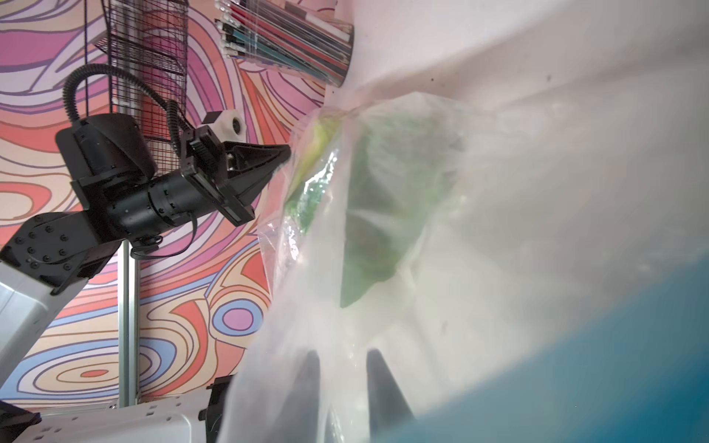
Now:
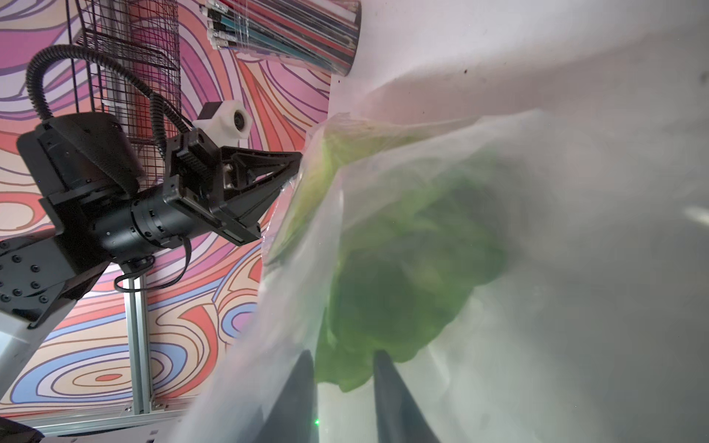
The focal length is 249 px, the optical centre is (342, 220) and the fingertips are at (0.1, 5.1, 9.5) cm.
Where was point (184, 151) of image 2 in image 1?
[196, 140]
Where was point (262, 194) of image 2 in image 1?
[258, 176]
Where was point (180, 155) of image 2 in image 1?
[192, 144]
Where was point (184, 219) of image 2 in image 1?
[194, 197]
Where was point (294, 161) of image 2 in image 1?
[284, 151]
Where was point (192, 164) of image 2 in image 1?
[201, 153]
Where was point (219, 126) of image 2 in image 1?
[220, 129]
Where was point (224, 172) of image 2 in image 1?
[227, 160]
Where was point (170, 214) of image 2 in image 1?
[181, 192]
